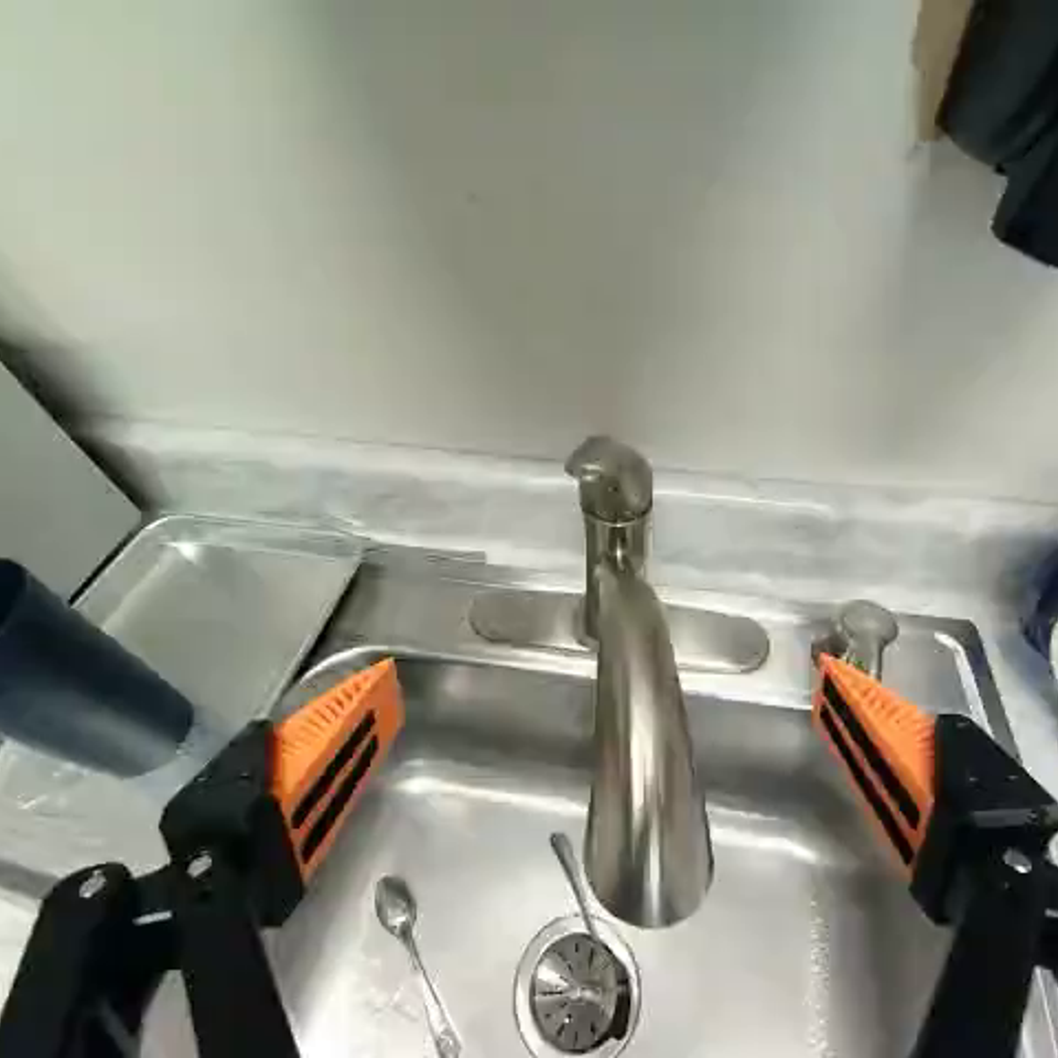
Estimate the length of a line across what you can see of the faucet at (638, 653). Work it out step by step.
True span ≈ 23.5 cm
Endpoints: (629, 449), (651, 926)
Span in the image = √((651 - 629)² + (926 - 449)²) = 478 px
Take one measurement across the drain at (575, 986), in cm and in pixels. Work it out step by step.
True span ≈ 11.1 cm
Endpoints: (516, 986), (638, 986)
Span in the image = 638 - 516 = 122 px
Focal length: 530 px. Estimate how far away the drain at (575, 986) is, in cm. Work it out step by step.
Distance from the camera = focal length × true span / span in the image = 530 × 11.1 / 122 = 48.2 cm
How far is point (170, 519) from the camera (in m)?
0.532
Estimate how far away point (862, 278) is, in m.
0.320
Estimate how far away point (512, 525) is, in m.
0.504
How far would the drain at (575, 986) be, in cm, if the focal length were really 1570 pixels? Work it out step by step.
Distance from the camera = focal length × true span / span in the image = 1570 × 11.1 / 122 = 142.8 cm
